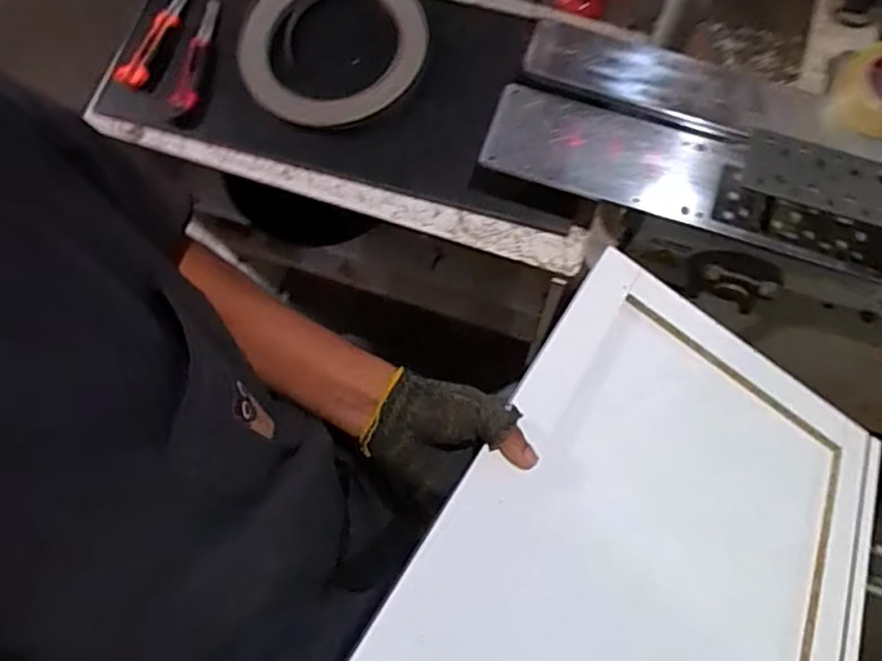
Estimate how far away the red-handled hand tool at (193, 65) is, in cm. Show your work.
Edges: (218, 0), (177, 119)
Actual size parallel to the image plane: about 19.1 cm
Apparent size = sqrt((218 - 177)^2 + (119 - 0)^2) = 126 px
Focal length: about 640 px
Depth = focal length * actual size / apparent size = 640 * 19.1 / 126 = 97.0 cm
